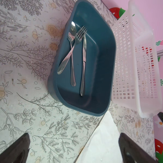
Move the end effector until it points at the spoon at [72, 31] — how far in each direction, sideways and vertical in cm?
Answer: For a straight-on approach to the spoon at [72, 31], shift the end effector 0.4cm to the left and 9.8cm up.
Determine the axial distance between the fingertips and the spoon at [72, 31]. [cm]
Answer: In the pointing direction, the distance still to close between the jaws and the spoon at [72, 31] is 21.9cm.
